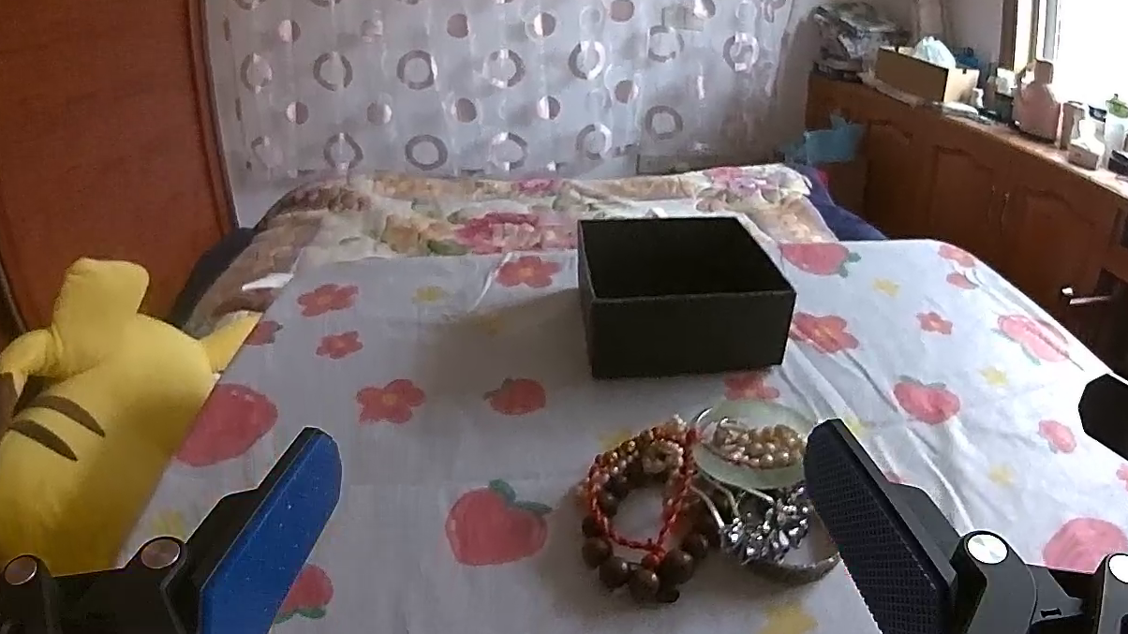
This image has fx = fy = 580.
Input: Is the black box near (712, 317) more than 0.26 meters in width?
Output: No
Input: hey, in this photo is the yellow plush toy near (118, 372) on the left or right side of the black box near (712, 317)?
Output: Left
